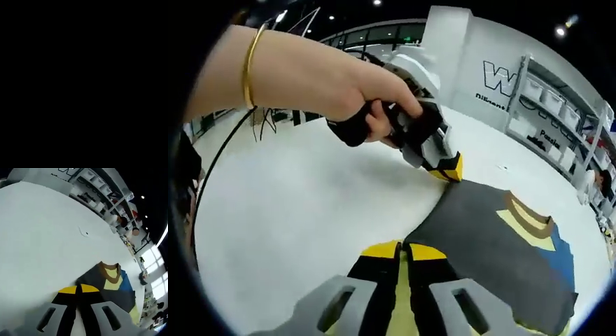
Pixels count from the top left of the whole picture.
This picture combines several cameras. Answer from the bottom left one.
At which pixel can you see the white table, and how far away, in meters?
[25, 245], 0.098 meters

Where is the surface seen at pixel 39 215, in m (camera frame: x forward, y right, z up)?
(0.161, -0.120, 0.103)

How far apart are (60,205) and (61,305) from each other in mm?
367

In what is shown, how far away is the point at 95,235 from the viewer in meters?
0.333

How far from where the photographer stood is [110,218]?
1.464 m

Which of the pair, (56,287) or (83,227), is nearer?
(56,287)

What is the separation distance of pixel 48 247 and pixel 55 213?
0.156 metres

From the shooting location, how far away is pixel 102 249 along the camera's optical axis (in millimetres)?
289

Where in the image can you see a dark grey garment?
(117, 288)

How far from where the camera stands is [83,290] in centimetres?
8.5

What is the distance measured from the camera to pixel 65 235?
0.187 m

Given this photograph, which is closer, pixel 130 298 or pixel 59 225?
pixel 59 225

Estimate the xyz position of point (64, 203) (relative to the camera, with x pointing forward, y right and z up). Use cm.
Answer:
(35.3, -10.3, 28.1)

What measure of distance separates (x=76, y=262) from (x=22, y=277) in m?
0.110

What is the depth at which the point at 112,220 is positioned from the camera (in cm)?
142.8

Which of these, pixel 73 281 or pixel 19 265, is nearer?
pixel 19 265

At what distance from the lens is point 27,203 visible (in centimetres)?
14.7

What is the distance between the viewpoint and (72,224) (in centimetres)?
24.9
